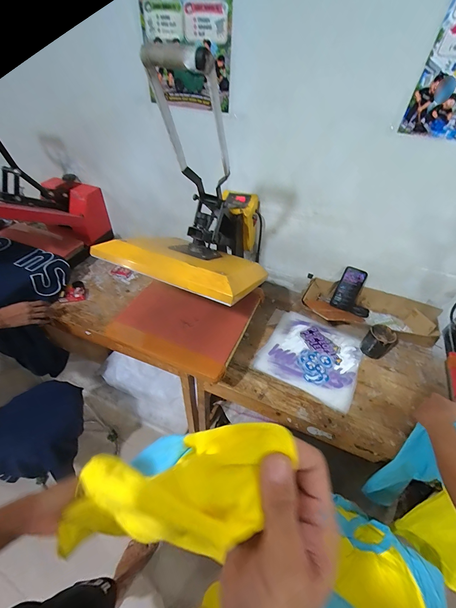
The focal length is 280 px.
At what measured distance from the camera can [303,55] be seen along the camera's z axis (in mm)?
951

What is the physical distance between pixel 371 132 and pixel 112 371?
1.723 m

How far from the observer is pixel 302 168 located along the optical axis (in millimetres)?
1190

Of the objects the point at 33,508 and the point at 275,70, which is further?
the point at 275,70

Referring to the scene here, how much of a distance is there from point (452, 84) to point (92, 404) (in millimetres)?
1975

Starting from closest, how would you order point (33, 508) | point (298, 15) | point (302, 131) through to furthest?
point (33, 508) → point (298, 15) → point (302, 131)

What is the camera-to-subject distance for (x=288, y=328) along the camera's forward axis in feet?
3.488

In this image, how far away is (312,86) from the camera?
1.034 metres

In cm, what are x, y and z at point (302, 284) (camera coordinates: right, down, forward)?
(31.6, -8.3, 119.0)

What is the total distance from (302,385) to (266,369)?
122mm

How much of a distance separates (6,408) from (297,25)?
5.818 feet

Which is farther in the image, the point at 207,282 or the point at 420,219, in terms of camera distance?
the point at 420,219

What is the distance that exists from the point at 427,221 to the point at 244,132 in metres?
0.673

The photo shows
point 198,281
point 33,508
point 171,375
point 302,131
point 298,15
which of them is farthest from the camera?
point 171,375

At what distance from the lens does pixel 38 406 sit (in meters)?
1.169

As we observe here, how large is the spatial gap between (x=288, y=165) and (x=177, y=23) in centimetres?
58.7

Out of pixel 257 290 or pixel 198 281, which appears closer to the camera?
pixel 198 281

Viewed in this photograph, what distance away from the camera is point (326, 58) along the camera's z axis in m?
0.992

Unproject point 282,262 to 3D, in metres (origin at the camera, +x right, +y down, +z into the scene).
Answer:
(0.227, -0.174, 1.160)

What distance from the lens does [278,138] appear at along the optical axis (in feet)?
3.527

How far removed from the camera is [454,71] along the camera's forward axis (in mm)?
636

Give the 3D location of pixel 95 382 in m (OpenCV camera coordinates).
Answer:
(-0.787, 0.467, 1.663)

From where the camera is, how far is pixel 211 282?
0.622 metres
